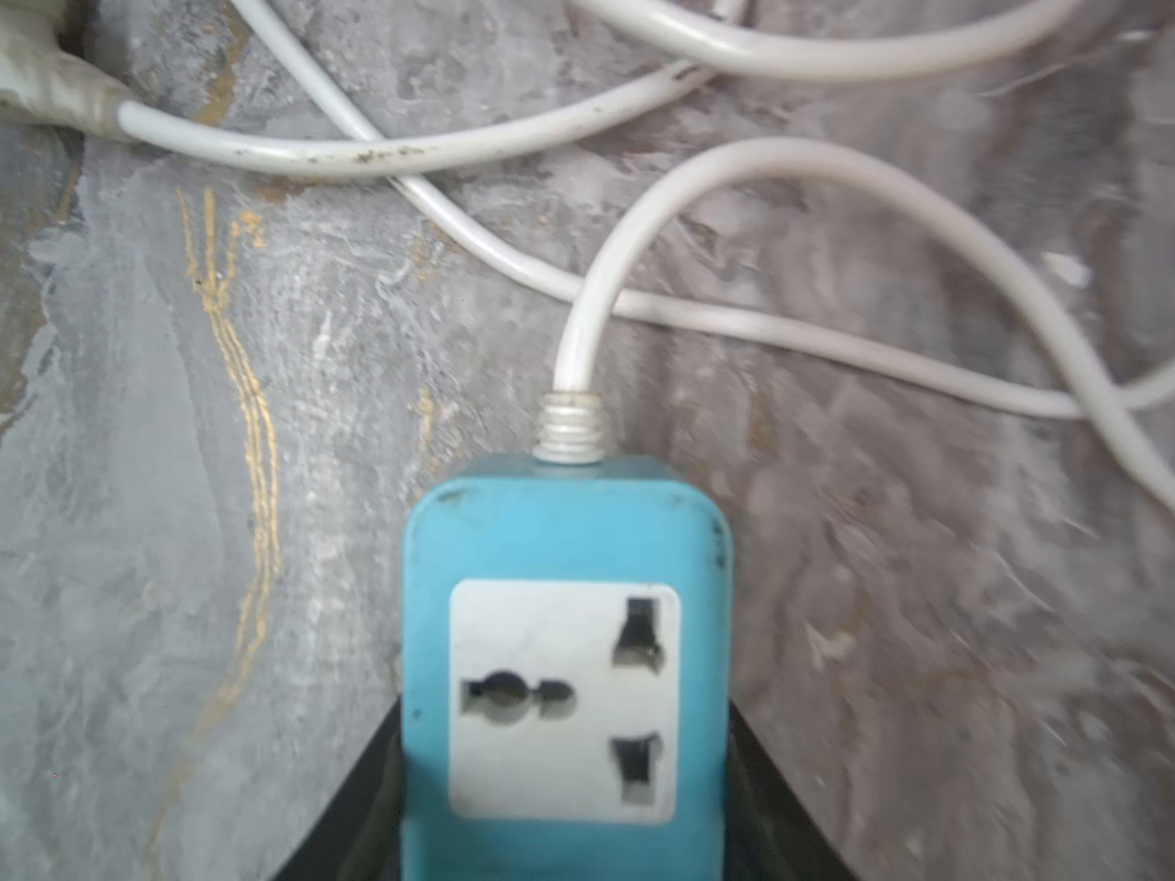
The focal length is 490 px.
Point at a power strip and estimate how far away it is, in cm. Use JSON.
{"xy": [562, 526], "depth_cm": 6.7}
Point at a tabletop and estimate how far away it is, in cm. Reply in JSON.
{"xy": [118, 495], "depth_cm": 12.9}
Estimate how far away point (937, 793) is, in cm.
13.8
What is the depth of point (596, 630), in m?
0.066
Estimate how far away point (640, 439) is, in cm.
13.1
